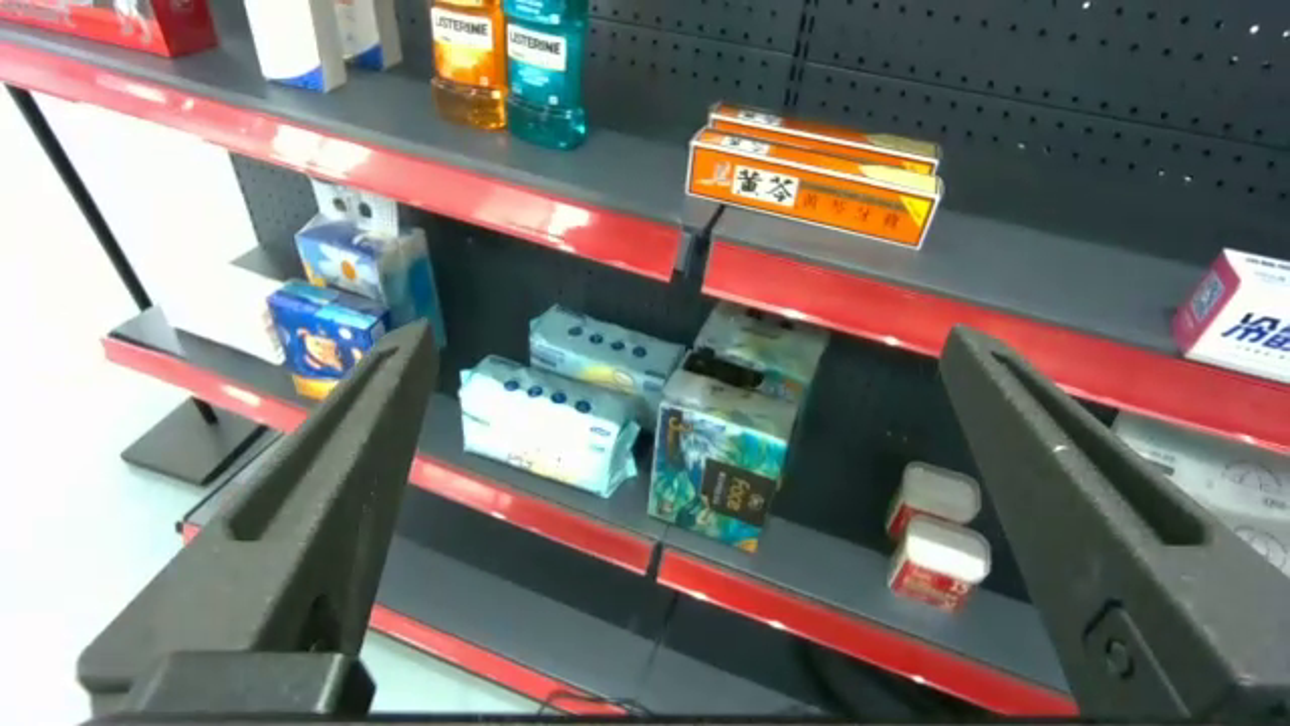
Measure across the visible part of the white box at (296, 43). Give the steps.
Physical span ≈ 7.8 cm
Opposite edges: (256, 50), (340, 37)
Span in pixels = sqrt((340 - 256)^2 + (50 - 37)^2) = 85 px
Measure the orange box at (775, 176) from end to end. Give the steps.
Physical span ≈ 18.3 cm
Opposite edges: (690, 156), (931, 214)
Span in pixels = sqrt((931 - 690)^2 + (214 - 156)^2) = 248 px
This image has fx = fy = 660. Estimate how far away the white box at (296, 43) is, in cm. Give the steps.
Depth = focal length * physical span / span in pixels = 660 * 7.8 / 85 = 60.6 cm
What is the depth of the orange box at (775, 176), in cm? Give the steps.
Depth = focal length * physical span / span in pixels = 660 * 18.3 / 248 = 48.7 cm
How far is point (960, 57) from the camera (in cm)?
60.8
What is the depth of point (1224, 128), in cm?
57.1
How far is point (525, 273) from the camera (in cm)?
92.1
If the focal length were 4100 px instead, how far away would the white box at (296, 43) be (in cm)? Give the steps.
Depth = focal length * physical span / span in pixels = 4100 * 7.8 / 85 = 376.2 cm
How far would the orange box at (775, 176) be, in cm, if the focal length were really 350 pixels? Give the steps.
Depth = focal length * physical span / span in pixels = 350 * 18.3 / 248 = 25.8 cm
